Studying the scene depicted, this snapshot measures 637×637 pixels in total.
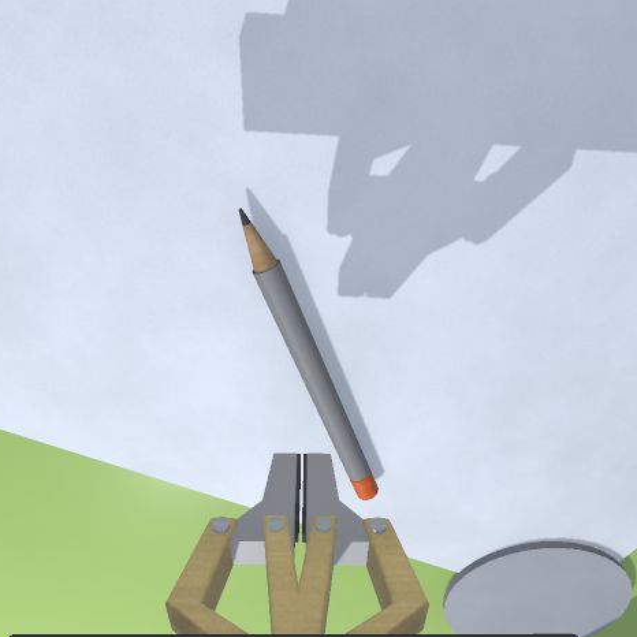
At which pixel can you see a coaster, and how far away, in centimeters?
[539, 591], 26.7 centimeters

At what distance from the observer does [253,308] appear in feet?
0.615

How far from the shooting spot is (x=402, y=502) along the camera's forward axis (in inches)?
9.44

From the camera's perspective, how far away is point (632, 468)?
0.225 m

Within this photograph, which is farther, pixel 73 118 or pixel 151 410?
pixel 151 410

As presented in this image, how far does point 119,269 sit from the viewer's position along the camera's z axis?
0.593 feet

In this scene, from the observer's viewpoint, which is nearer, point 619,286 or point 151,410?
point 619,286

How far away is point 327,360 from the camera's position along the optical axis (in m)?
0.199

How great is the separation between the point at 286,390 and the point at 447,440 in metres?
0.078

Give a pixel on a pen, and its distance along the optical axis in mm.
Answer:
[308,360], 186 mm

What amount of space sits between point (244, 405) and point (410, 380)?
0.242 feet

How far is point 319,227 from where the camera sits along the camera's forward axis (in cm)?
17.1

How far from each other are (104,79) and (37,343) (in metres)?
0.109

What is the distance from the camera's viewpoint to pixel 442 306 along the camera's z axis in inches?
7.29

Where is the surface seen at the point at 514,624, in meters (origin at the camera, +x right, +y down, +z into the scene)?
(0.118, 0.184, 0.284)

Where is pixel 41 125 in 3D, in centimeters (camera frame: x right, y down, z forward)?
(-8.9, -6.2, 15.6)

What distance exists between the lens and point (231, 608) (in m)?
0.294

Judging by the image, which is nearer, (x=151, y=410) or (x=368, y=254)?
(x=368, y=254)
